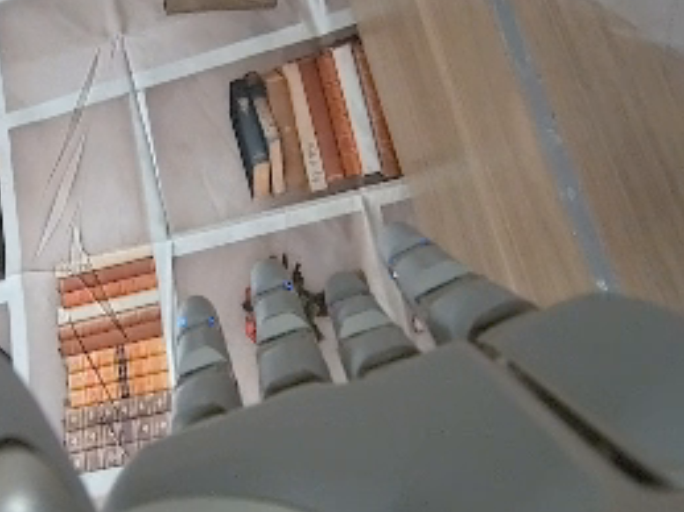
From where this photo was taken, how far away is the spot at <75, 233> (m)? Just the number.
0.546
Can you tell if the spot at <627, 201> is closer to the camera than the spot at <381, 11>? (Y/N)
Y
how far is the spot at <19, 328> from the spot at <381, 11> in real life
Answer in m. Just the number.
0.424
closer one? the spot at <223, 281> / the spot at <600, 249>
spot at <600, 249>
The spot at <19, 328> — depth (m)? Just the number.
0.522
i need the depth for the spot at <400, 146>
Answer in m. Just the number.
0.550
